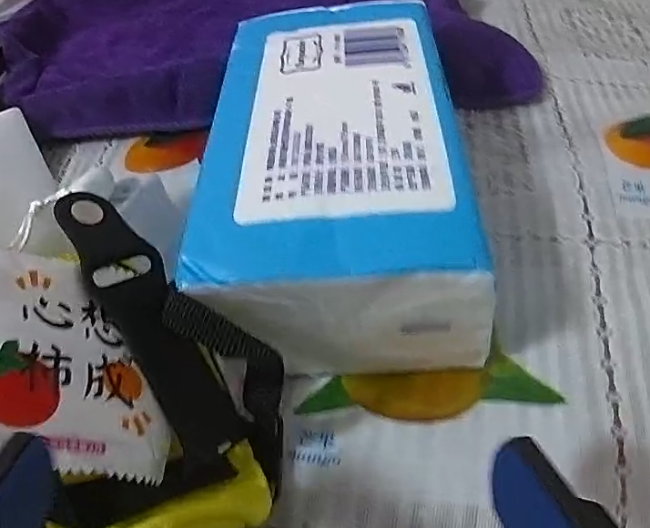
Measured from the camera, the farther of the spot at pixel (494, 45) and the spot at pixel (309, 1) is the spot at pixel (309, 1).
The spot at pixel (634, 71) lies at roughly 27.9 cm from the camera.
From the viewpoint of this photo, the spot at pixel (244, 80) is 21.0 cm away.
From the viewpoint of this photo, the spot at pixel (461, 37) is 25.9 cm away.
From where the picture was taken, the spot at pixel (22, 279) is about 13.3 cm away.
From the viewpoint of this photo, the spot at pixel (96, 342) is 13.7 cm away.
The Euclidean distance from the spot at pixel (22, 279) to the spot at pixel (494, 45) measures 24.5 cm.
